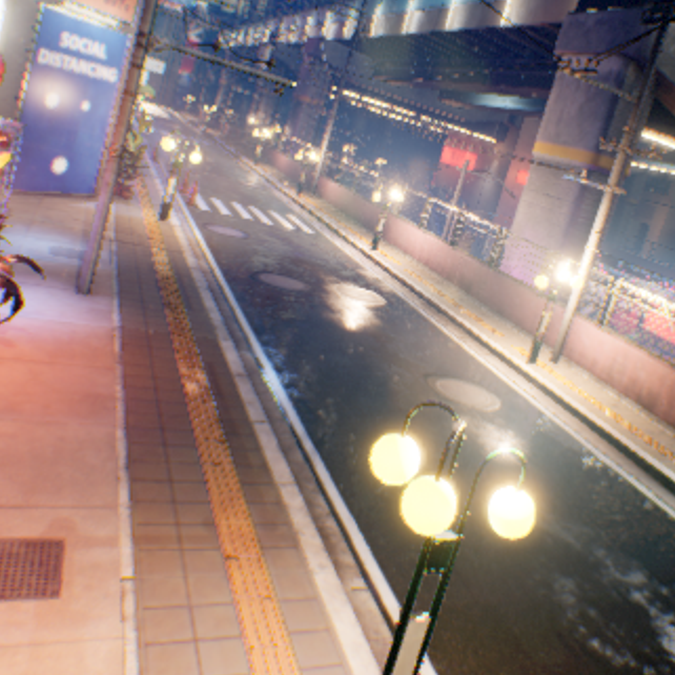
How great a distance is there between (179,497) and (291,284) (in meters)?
10.0

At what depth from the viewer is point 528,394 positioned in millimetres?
13110

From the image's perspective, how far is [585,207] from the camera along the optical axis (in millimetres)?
18298

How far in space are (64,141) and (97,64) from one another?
213 cm

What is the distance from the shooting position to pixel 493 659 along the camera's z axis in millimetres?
6038

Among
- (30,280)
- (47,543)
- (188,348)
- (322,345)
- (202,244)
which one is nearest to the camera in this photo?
(47,543)

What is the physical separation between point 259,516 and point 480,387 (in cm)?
685

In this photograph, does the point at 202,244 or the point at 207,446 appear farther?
the point at 202,244

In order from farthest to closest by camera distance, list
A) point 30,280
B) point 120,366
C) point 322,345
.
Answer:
point 322,345
point 30,280
point 120,366

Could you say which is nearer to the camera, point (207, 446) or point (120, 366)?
point (207, 446)

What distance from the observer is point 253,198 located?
29.0 meters

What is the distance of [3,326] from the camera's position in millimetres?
9580

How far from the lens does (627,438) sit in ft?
37.6

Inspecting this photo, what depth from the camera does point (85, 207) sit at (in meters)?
17.7

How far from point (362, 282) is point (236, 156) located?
29761 millimetres

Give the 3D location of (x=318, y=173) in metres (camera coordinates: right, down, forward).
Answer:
(-0.81, -8.28, 33.10)

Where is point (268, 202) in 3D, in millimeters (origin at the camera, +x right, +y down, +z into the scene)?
(-2813, -5902, 28997)

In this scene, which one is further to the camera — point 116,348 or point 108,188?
point 108,188

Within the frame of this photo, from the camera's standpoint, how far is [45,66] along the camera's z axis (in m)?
16.0

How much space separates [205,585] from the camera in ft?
19.1

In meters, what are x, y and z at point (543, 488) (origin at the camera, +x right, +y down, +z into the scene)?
(2.88, 2.04, 9.32)

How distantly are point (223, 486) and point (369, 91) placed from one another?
45288 mm

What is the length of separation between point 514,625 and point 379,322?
933cm
